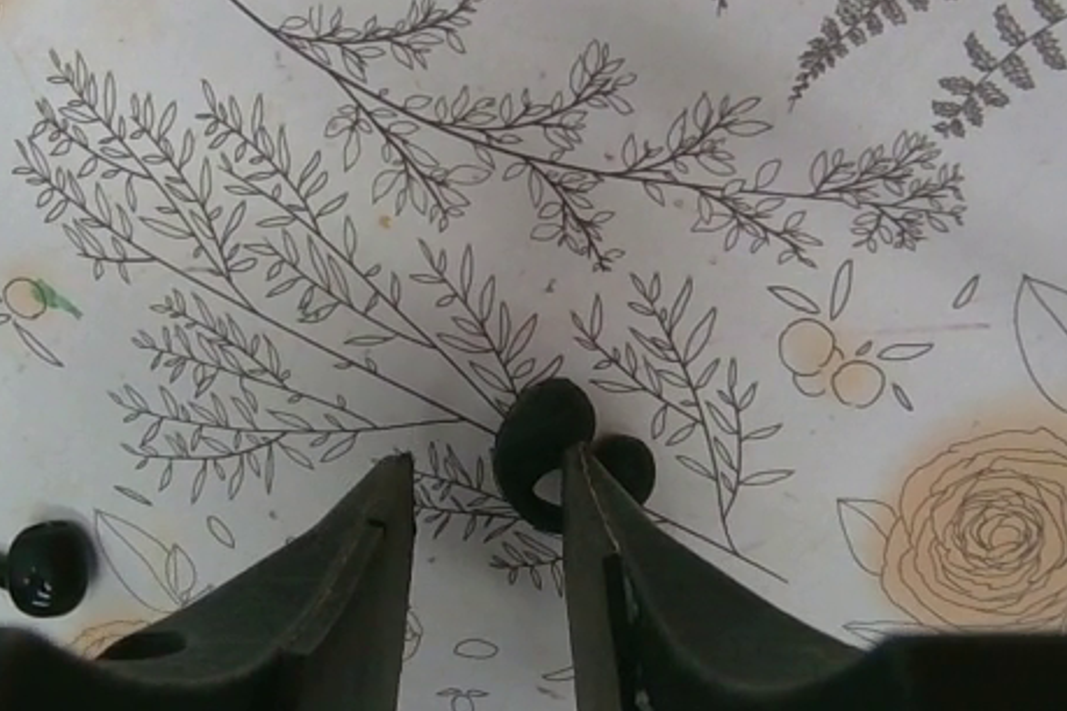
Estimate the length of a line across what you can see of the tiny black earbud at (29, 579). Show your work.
True span ≈ 1.6 cm
Edge pixels: (16, 538), (42, 617)
Span in the image = √((42 - 16)² + (617 - 538)²) = 83 px
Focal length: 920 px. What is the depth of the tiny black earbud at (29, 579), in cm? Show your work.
Depth = focal length × true span / span in the image = 920 × 1.6 / 83 = 17.7 cm
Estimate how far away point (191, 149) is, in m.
0.156
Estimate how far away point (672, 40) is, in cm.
13.8
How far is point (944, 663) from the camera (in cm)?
3.3
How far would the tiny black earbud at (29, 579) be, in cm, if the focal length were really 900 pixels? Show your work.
Depth = focal length × true span / span in the image = 900 × 1.6 / 83 = 17.3 cm
